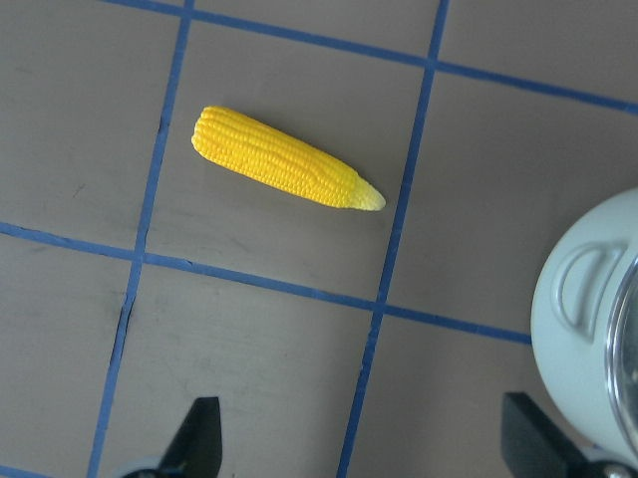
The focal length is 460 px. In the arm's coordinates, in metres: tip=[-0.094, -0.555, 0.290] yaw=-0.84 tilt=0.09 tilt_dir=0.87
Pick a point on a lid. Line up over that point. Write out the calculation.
Lid: at (621, 362)
Where the gripper would land: (338, 294)
Error right in the picture: about 0.192 m
Error up in the picture: about -0.032 m
Picture right, in the arm's axes = (cos(yaw), sin(yaw)) = (cos(-0.84), sin(-0.84)) = (0.667, -0.745)
Picture up, in the arm's axes = (-sin(yaw), cos(yaw)) = (0.745, 0.667)
Move = error right * picture right + error up * picture up = 0.192 * (0.667, -0.745) + (-0.032) * (0.745, 0.667) = (0.104, -0.164) m
Goal = tip + move = (-0.094, -0.555) + (0.104, -0.164) = (0.010, -0.719) m
Length of the move = sqrt(0.104^2 + (-0.164)^2) = 0.194 m
Already lined up (within 0.02 m)? 0.194 >= 0.02, so no
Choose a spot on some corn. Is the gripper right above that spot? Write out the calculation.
Corn: at (229, 138)
Where the gripper would land: (338, 294)
Error right in the picture: about -0.093 m
Error up in the picture: about 0.141 m
Picture right, in the arm's axes = (cos(yaw), sin(yaw)) = (cos(-0.84), sin(-0.84)) = (0.667, -0.745)
Picture up, in the arm's axes = (-sin(yaw), cos(yaw)) = (0.745, 0.667)
Move = error right * picture right + error up * picture up = -0.093 * (0.667, -0.745) + 0.141 * (0.745, 0.667) = (0.043, 0.163) m
Goal = tip + move = (-0.094, -0.555) + (0.043, 0.163) = (-0.051, -0.392) m
Length of the move = sqrt(0.043^2 + 0.163^2) = 0.169 m
Lined up (within 0.02 m)? 0.169 >= 0.02, so no
